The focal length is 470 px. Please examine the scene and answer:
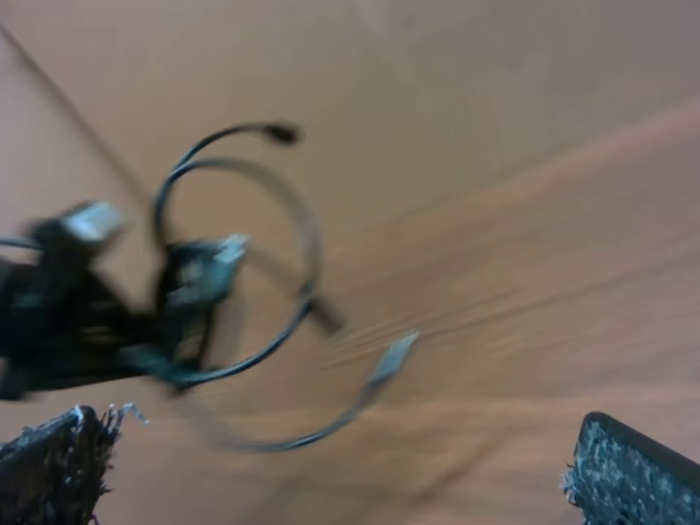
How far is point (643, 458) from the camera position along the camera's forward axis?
0.07m

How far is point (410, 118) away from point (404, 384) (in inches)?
15.17

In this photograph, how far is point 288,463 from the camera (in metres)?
0.44

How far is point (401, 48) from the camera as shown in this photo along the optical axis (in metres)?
0.60

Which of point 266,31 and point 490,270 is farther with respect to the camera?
point 266,31

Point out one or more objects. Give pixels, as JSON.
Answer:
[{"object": "cables", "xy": [308, 301]}]

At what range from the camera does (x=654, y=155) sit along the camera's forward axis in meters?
0.45

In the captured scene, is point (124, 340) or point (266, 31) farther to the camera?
point (266, 31)

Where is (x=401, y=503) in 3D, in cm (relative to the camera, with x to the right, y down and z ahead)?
(3.5, 16.5, 32.2)

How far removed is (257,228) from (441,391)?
2.108 ft

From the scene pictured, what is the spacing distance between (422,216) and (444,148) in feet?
0.35

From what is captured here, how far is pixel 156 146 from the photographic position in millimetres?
927

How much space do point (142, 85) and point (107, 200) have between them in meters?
0.31

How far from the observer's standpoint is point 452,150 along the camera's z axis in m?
0.65

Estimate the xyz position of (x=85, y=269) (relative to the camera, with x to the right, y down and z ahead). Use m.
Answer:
(-0.167, 0.004, 0.296)

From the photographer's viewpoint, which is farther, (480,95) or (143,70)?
(143,70)

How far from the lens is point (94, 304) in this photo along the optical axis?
295 millimetres

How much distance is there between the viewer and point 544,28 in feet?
1.69
